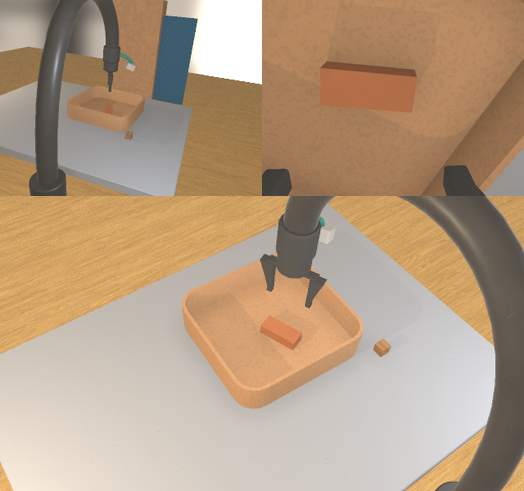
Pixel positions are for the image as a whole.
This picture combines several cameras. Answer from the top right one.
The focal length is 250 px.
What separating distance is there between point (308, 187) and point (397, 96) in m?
0.147

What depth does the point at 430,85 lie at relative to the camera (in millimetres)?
221

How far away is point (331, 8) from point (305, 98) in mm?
82

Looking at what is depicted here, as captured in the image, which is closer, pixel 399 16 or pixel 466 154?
pixel 399 16

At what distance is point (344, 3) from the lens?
0.194 meters

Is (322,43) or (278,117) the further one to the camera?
(278,117)

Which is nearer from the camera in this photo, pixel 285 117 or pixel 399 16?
pixel 399 16

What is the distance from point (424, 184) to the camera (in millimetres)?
263

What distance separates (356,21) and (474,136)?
0.146m

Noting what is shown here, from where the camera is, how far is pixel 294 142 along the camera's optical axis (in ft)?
0.790

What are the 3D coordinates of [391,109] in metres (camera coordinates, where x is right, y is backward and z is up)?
(-0.001, -0.205, -0.009)

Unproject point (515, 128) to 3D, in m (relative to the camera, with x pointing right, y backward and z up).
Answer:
(0.091, -0.183, -0.022)

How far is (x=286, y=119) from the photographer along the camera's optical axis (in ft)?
0.759

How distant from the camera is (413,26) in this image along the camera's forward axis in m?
0.201

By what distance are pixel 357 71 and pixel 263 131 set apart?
0.384ft

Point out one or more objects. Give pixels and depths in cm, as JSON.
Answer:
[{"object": "block", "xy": [367, 87], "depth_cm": 19.7}, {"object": "bin", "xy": [389, 150], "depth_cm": 24.6}]

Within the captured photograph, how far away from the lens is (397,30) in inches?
7.96

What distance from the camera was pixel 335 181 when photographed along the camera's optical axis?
0.259 m
